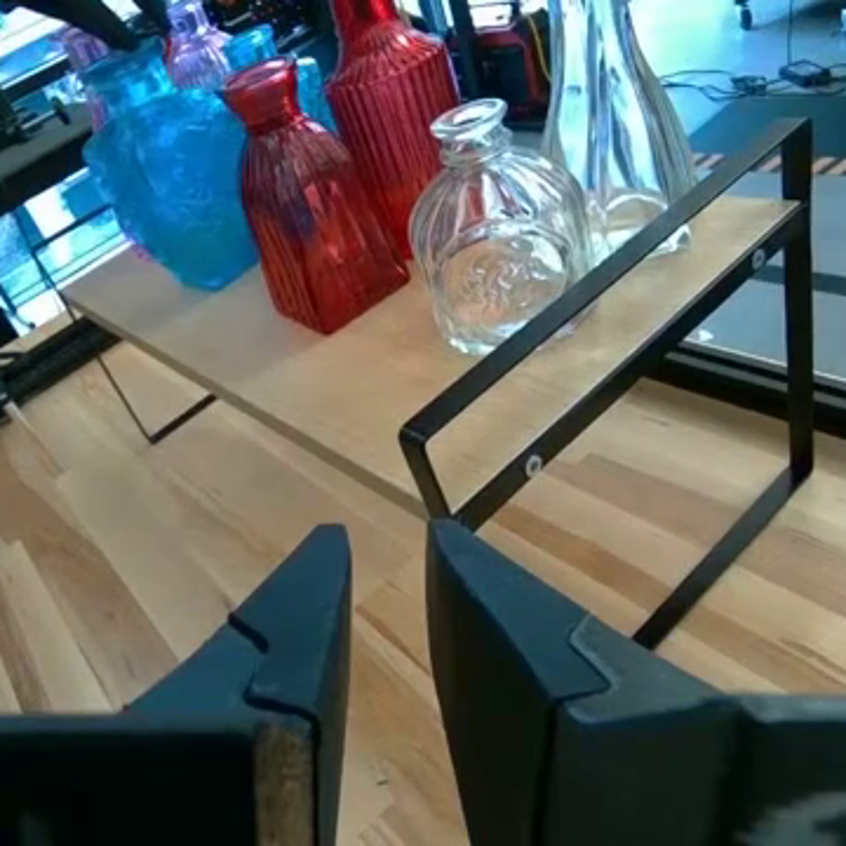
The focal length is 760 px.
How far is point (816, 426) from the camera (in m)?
0.393
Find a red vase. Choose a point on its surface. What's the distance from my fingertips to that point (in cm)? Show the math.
Where the fingertips would meet: pixel (386, 554), depth ≈ 10.9 cm
Red vase: pixel (332, 266), depth ≈ 33.9 cm
Ahead = object depth - fingertip depth = 33.9 - 10.9 = 23.0 cm
Right of the fingertips ≈ -0.2 cm
Down from the fingertips ≈ -8.9 cm
Straight-line distance = √(ahead² + right² + down²) = √(23.0² + (-0.2)² + (-8.9)²) = 24.7 cm
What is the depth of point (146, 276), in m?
0.501
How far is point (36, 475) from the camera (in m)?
0.650
